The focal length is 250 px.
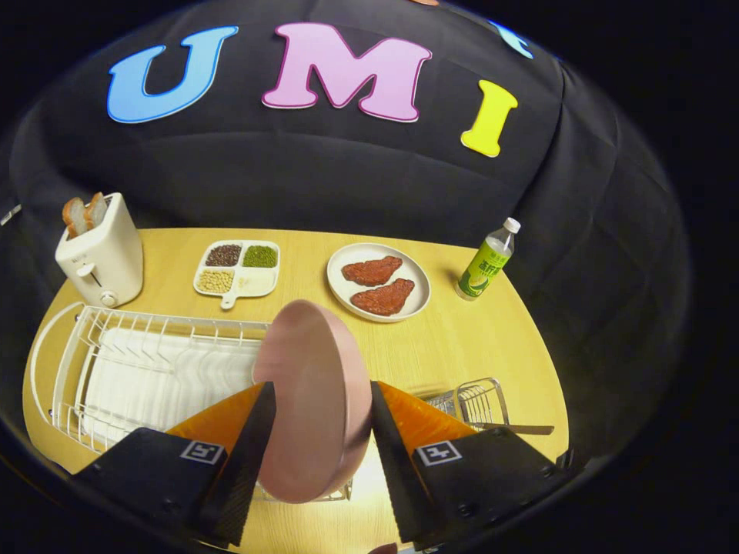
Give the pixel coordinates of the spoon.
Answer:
(515,428)

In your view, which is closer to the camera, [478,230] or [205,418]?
[205,418]

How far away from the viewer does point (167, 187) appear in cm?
40.6

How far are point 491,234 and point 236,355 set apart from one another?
483 millimetres

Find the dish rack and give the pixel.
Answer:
(138, 369)

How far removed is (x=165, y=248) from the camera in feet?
1.308

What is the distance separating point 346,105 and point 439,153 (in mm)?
274

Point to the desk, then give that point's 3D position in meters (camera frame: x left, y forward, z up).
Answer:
(484, 346), at (-0.219, 0.420, -0.143)

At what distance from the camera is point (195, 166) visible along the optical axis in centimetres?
40.2

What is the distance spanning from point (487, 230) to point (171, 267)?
3.142 ft

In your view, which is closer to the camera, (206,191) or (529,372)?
(529,372)

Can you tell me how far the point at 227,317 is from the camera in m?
0.331

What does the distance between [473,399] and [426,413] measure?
26.3 centimetres

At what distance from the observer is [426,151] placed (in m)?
0.553

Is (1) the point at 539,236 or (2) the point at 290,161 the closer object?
(2) the point at 290,161

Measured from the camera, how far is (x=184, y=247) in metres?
0.415

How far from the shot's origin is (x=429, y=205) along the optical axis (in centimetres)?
68.9

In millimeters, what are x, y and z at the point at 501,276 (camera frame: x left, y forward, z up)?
(-354, 609, 5)

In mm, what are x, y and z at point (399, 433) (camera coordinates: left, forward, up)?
(-15, 85, -73)

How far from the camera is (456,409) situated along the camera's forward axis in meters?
0.234
